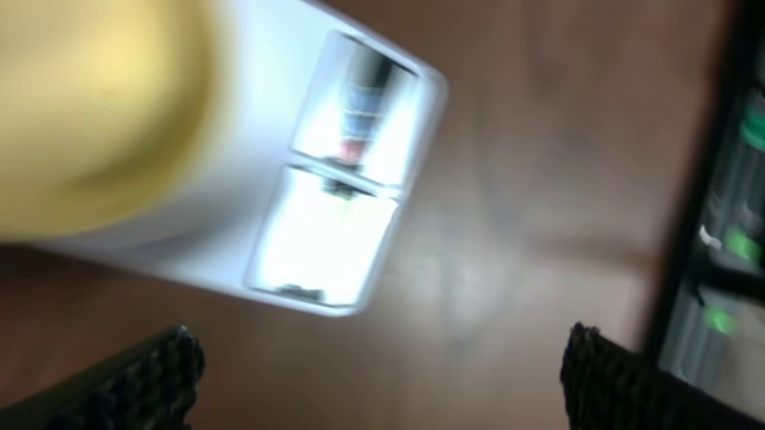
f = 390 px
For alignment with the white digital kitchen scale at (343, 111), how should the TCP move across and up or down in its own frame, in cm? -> Move the gripper 2.2 centimetres to the left and 3.0 centimetres up.
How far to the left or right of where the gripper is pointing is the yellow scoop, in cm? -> Around 10.9 centimetres to the left.
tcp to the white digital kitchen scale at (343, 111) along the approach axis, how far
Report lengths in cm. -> The white digital kitchen scale: 14.2 centimetres.
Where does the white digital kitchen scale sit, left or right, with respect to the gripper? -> Left.
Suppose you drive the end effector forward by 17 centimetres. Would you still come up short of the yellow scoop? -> No
